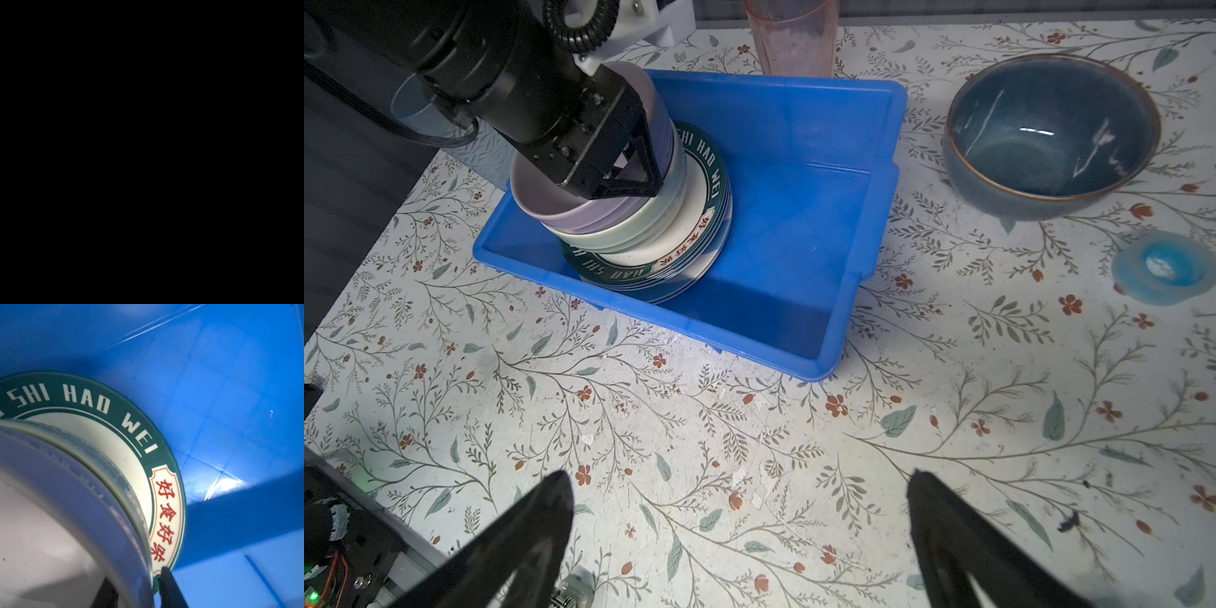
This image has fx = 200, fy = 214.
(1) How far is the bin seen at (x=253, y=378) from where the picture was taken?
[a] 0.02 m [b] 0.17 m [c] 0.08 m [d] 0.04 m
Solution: b
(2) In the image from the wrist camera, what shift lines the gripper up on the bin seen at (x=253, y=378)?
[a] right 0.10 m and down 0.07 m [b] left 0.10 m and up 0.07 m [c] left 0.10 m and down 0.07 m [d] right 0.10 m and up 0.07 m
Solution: d
